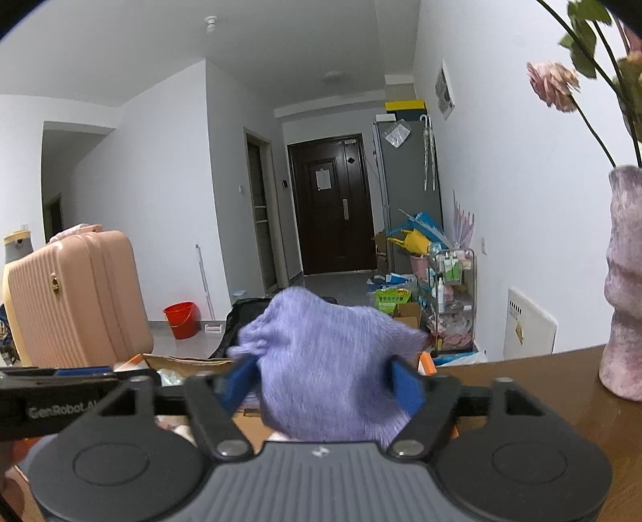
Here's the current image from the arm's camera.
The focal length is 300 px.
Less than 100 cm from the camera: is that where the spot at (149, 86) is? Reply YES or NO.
NO

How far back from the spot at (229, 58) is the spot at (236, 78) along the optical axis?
47 cm

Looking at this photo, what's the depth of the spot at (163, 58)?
188 cm

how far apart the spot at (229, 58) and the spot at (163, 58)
69 cm

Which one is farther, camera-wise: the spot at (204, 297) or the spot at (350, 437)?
the spot at (204, 297)

